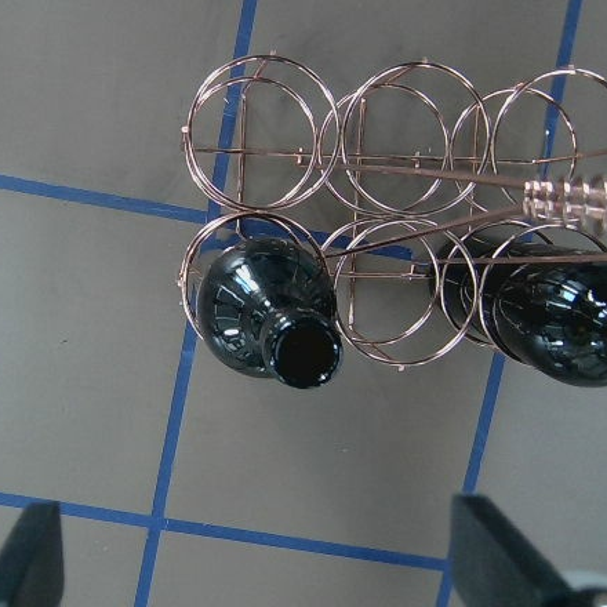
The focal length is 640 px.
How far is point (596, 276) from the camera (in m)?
0.321
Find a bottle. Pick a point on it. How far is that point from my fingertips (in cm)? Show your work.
Where the fingertips would meet: at (252, 511), depth: about 16.0 cm
Bottle: at (266, 297), depth: about 29.5 cm
Ahead = object depth - fingertip depth = 29.5 - 16.0 = 13.5 cm
Right of the fingertips: about 1.6 cm
Down from the fingertips: about -4.8 cm
Total distance = sqrt(ahead^2 + right^2 + down^2) = sqrt(13.5^2 + 1.6^2 + (-4.8)^2) = 14.4 cm
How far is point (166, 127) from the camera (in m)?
0.463
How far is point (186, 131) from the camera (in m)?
0.361
